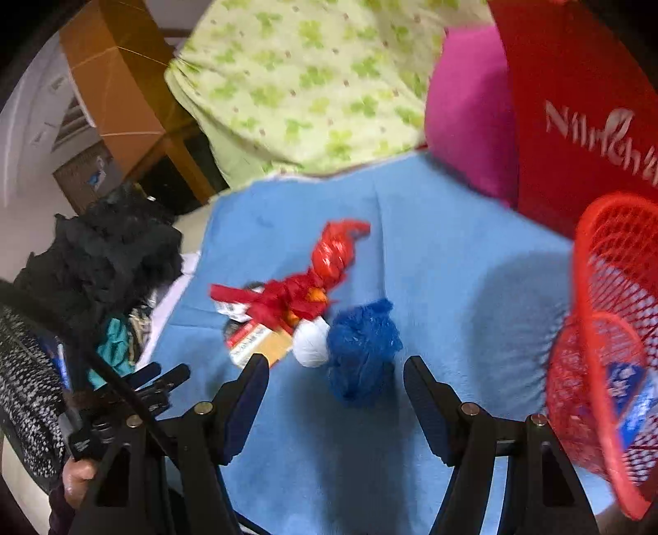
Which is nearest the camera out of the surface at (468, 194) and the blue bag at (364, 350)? the blue bag at (364, 350)
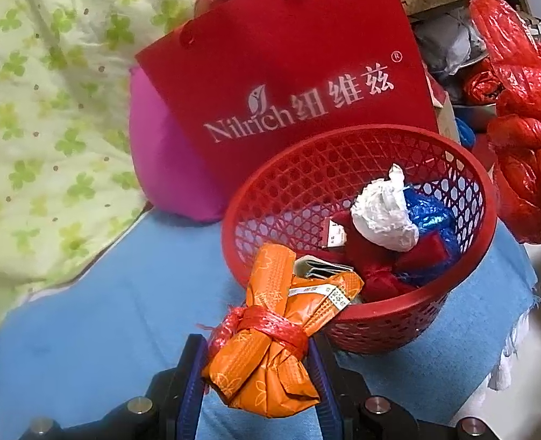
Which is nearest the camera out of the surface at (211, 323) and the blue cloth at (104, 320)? the surface at (211, 323)
